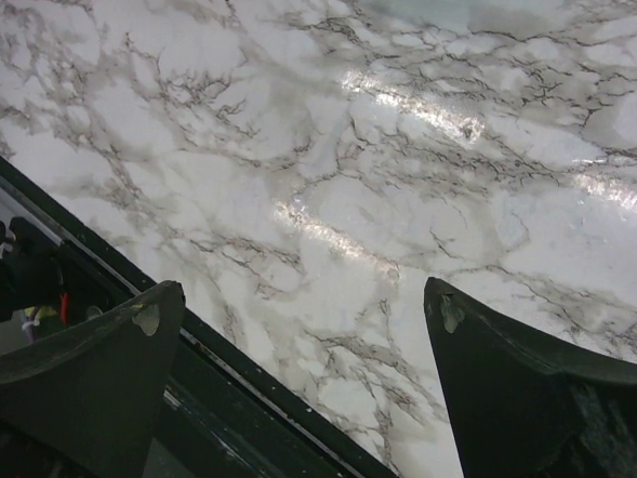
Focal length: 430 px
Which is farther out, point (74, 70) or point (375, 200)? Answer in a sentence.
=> Point (74, 70) is further away.
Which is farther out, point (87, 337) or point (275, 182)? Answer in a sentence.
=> Point (275, 182) is further away.
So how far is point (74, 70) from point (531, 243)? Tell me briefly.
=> Best guess: 51.1 centimetres.
